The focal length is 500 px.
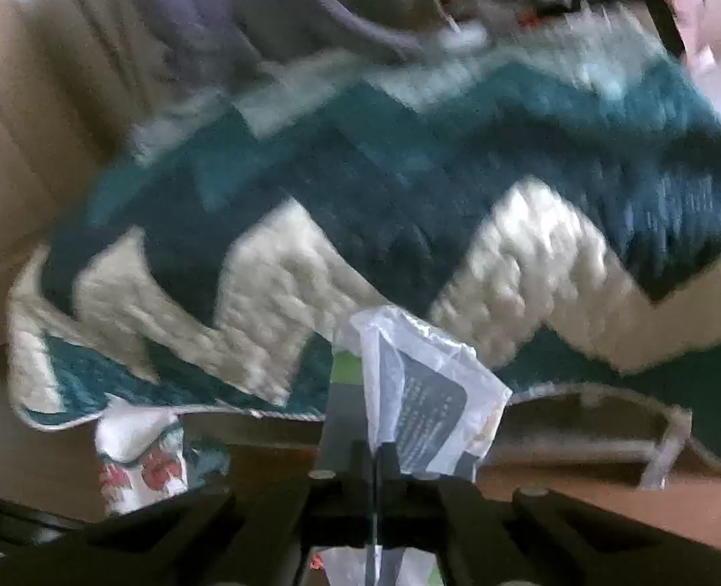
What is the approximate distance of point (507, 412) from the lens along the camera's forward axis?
0.443 metres

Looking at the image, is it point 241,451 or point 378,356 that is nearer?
point 378,356

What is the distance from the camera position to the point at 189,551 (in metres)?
0.064

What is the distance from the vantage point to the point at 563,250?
0.230m

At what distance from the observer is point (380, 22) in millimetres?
461

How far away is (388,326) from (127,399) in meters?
0.404

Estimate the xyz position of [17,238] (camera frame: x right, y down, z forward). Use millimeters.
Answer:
(-702, -127, 830)

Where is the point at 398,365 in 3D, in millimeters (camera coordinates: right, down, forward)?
(11, 21, 139)

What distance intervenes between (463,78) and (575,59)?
98 millimetres

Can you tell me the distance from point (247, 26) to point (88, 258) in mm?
267

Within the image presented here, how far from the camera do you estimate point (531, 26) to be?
1.346 ft

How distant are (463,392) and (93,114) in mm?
802

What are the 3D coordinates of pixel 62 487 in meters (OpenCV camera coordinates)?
(-0.508, 0.315, 0.675)

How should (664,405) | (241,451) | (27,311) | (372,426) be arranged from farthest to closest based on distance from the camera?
(241,451)
(27,311)
(664,405)
(372,426)

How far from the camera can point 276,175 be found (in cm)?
33.8

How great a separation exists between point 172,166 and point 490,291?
1.016 feet

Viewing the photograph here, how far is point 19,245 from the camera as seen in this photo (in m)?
0.841

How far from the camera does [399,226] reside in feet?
0.846

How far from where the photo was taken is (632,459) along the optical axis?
0.397 m

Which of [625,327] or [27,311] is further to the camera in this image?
[27,311]

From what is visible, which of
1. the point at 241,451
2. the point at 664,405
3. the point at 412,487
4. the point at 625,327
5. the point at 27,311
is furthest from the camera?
the point at 241,451

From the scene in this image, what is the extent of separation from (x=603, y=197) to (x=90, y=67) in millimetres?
755

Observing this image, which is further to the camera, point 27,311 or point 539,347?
point 27,311
